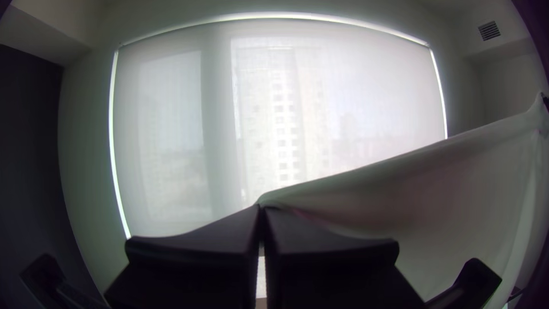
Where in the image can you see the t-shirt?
(412,189)

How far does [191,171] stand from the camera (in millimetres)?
787

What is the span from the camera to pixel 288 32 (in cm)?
70.8

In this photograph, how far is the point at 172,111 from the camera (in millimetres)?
753

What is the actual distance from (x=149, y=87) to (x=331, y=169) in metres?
0.872

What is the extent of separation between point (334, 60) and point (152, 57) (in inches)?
31.78

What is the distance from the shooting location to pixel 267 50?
723 mm

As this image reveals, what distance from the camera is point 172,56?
71.7 cm

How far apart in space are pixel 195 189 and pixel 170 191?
0.120 meters

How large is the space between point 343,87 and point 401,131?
376mm

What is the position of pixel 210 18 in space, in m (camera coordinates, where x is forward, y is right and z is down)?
(0.687, -0.222, -0.617)

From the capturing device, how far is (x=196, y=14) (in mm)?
680

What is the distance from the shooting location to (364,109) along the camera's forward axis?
0.760 m

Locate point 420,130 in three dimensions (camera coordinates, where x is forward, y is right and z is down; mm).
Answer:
(774, 838, -144)

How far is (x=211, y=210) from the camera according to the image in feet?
2.659
